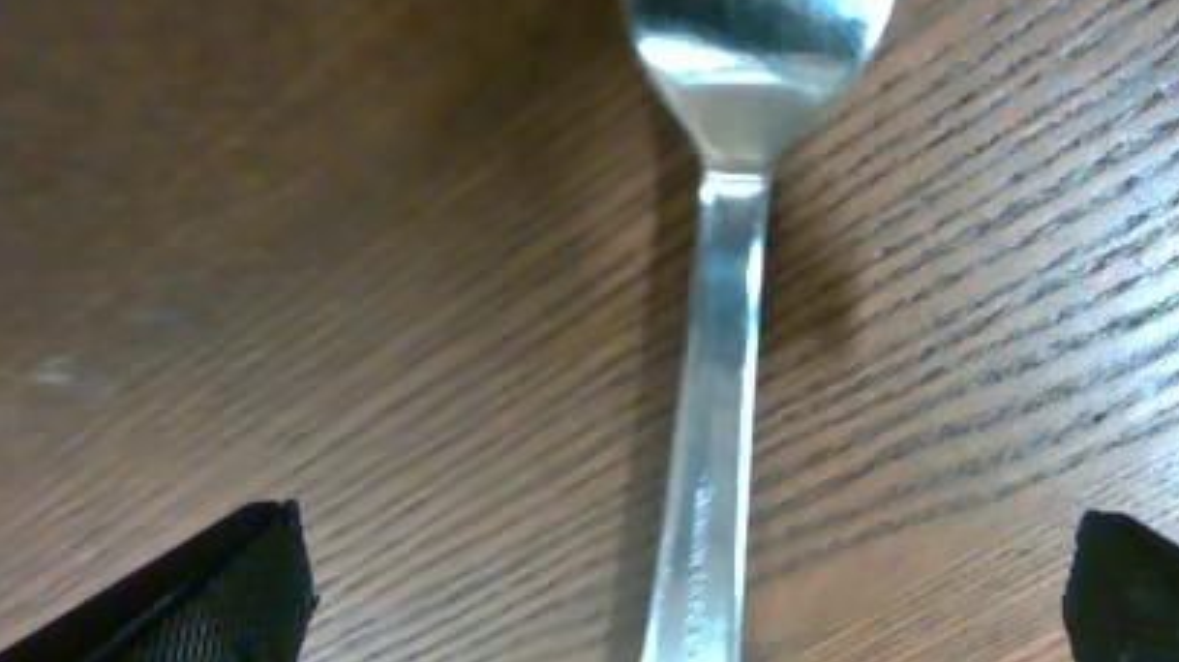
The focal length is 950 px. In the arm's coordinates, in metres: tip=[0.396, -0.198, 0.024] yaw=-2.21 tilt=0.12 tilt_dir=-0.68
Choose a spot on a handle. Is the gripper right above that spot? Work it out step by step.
Handle: at (704, 646)
Where the gripper would land: (678, 418)
Gap right in the image ~ 0.004 m
Gap up in the image ~ -0.033 m
Image right, in the arm's axes = (cos(yaw), sin(yaw)) = (cos(-2.21), sin(-2.21)) = (-0.597, -0.803)
Image up, in the arm's axes = (-sin(yaw), cos(yaw)) = (0.803, -0.597)
Move = gap right * image right + gap up * image up = 0.004 * (-0.597, -0.803) + (-0.033) * (0.803, -0.597) = (-0.029, 0.016) m
New position = tip + move = (0.396, -0.198) + (-0.029, 0.016) = (0.367, -0.182) m
Distance to move = sqrt((-0.029)**2 + 0.016**2) = 0.033 m
Lined up (within 0.02 m)? 0.033 >= 0.02, so no
